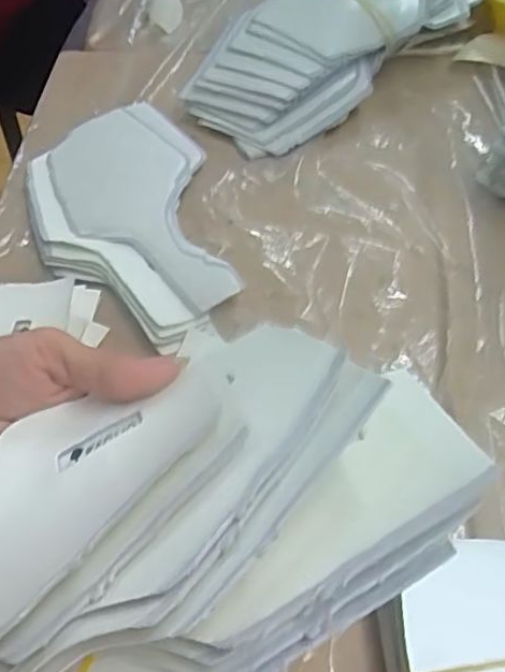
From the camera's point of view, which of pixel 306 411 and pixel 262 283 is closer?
pixel 306 411

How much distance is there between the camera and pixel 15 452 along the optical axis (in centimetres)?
24.7

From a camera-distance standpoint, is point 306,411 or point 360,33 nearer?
point 306,411

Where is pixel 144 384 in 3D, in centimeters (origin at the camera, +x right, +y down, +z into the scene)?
(-4.3, 1.9, 25.3)

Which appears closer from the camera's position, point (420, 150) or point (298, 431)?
point (298, 431)

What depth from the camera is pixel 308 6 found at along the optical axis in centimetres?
49.5

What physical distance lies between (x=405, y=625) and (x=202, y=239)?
10.20 inches

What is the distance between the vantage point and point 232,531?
0.591 feet

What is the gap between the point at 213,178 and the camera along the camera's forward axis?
464mm

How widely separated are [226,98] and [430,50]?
18.6 cm

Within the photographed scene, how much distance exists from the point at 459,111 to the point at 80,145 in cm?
28.2

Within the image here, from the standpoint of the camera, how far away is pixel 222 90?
487mm

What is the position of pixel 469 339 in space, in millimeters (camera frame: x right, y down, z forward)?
(119, 2, 383)

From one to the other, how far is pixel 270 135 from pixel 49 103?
0.718 ft

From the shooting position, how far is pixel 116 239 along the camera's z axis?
0.425 metres

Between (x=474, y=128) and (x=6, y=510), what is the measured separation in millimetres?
433

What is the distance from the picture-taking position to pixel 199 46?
1.812 ft

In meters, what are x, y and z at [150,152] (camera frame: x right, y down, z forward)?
(-0.074, -0.132, 0.467)

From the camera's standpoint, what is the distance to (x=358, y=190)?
46.7 centimetres

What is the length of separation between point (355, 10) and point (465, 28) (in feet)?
0.341

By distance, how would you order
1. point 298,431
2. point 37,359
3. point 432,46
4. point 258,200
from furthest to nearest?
point 432,46
point 258,200
point 37,359
point 298,431

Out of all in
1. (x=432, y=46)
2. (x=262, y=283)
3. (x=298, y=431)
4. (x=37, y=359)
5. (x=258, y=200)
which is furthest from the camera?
(x=432, y=46)

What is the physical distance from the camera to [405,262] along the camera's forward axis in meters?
0.429
